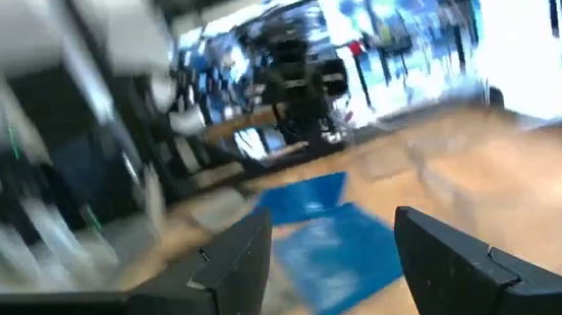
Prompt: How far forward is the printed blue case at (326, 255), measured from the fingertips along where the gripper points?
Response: Around 25.3cm to go.

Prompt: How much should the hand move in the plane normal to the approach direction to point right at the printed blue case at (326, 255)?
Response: Move the gripper 1.1cm right and 18.9cm down.

